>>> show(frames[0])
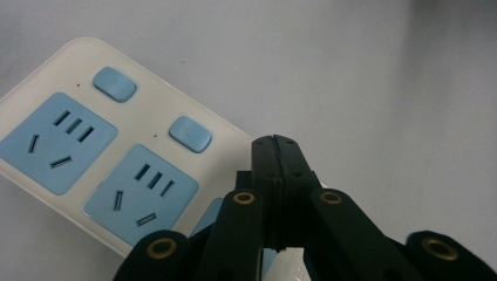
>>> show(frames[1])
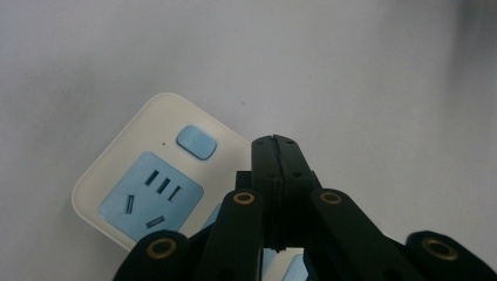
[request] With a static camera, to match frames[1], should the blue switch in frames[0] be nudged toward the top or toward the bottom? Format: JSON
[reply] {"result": "toward the bottom"}
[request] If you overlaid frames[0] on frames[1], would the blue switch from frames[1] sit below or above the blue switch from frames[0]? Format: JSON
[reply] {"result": "below"}
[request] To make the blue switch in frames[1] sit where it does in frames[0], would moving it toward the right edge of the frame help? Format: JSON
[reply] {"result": "no"}
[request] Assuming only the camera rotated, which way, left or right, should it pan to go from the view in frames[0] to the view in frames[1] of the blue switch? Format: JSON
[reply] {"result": "left"}
